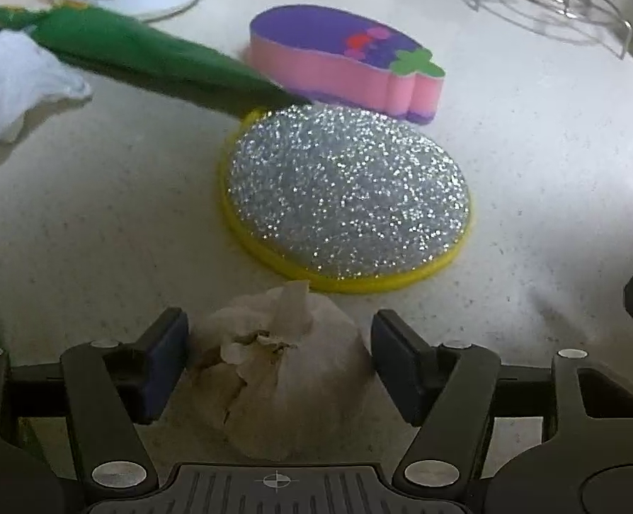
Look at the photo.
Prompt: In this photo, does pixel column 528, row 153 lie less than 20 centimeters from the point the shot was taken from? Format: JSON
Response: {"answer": false}

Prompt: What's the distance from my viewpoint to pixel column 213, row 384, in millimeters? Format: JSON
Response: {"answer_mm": 131}

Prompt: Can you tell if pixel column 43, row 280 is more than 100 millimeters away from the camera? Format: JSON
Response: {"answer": true}

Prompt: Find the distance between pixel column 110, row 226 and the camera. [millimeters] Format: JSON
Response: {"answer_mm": 204}

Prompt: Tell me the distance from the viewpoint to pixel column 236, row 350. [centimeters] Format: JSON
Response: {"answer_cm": 13}

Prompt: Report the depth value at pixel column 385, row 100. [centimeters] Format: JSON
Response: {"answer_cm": 27}

